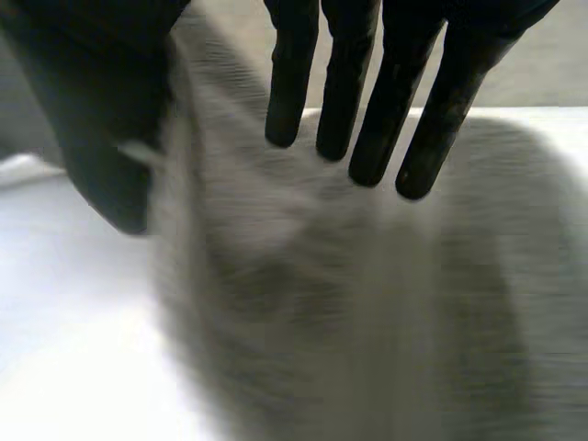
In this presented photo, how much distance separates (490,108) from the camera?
0.578 meters

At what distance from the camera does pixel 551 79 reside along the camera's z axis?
1.779ft

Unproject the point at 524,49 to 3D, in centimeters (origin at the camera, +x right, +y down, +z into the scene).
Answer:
(35.2, -25.4, 54.0)

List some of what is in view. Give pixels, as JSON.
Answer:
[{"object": "towel", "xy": [367, 302]}]

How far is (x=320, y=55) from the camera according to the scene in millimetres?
643

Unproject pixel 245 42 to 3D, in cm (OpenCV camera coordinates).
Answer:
(-8.6, -33.5, 69.1)

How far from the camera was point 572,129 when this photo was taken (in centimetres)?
48.1

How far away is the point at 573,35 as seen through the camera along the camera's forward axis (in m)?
0.513

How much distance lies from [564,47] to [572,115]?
101mm

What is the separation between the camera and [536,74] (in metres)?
0.547

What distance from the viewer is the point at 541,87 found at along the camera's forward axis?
0.551 m

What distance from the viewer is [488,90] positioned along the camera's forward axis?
22.76 inches
